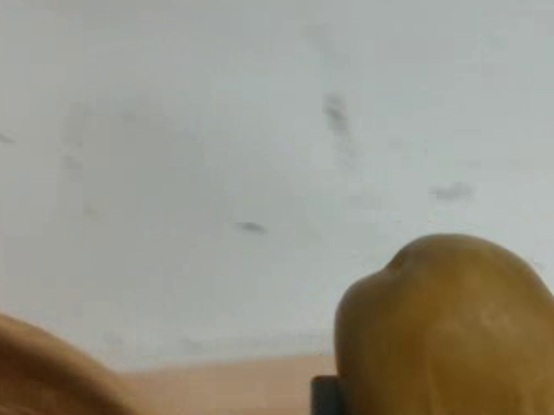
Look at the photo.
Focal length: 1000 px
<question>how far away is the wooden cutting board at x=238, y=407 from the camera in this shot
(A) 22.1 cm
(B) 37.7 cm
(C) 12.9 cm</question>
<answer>B</answer>
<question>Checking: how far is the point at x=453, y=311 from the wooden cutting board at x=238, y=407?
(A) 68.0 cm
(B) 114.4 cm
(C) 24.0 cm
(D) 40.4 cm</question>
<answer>C</answer>
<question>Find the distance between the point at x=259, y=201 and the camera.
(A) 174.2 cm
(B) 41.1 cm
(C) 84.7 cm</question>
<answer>B</answer>
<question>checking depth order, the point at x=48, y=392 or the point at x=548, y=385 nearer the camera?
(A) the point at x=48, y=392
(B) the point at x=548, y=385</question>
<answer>B</answer>
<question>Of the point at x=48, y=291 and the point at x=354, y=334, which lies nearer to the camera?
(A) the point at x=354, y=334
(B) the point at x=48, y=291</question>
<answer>A</answer>
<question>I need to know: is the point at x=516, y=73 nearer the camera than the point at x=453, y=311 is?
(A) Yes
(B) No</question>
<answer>B</answer>
